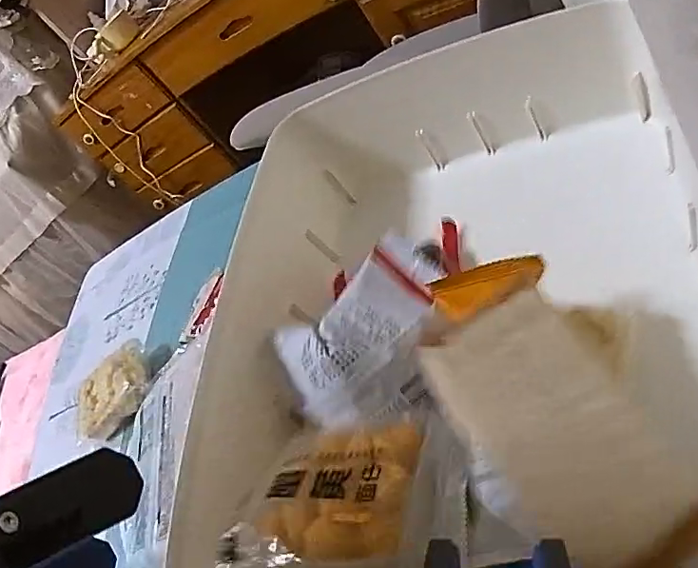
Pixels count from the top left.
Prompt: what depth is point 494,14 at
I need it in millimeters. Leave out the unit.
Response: 530

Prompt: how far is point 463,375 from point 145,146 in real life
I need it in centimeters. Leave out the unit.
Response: 138.1

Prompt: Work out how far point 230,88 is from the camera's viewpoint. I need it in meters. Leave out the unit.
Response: 1.464

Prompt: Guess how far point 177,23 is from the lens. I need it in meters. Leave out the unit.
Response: 1.138

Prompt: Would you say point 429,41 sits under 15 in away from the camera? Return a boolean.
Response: False

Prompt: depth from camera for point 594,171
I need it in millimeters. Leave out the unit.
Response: 324

